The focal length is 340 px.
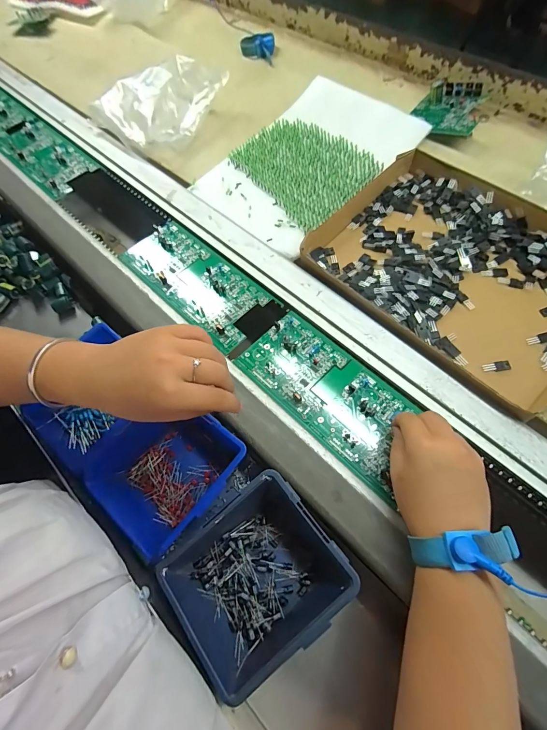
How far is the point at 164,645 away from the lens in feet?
0.81

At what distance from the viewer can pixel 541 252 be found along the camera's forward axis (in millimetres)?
398

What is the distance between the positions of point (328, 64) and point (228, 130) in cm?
23.0

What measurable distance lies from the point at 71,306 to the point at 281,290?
0.31 metres

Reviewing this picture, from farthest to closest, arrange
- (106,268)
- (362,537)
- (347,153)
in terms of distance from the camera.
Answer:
(347,153), (106,268), (362,537)

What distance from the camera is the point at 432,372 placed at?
35.1 cm

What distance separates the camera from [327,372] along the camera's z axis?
373mm

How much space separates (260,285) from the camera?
16.94 inches

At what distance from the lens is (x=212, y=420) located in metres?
0.34

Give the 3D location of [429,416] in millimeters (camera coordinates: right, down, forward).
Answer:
(134, 44, 296)

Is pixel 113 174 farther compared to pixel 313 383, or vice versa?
pixel 113 174

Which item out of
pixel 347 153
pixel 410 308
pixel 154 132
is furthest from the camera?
pixel 154 132

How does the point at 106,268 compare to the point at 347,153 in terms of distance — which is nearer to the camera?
the point at 106,268

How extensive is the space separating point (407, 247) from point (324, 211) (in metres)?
0.12

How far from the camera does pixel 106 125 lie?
0.57 metres

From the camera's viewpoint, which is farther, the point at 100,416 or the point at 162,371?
the point at 100,416

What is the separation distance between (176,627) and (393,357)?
315 millimetres

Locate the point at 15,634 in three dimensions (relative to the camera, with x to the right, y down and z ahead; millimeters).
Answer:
(-147, 153, 196)

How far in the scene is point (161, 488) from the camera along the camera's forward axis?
36.9 centimetres

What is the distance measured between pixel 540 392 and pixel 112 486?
44.8 centimetres

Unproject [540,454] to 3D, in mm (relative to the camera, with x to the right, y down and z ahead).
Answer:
(243, 81, 314)

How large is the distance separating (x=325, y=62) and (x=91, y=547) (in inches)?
31.92

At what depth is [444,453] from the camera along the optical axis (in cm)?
25.9
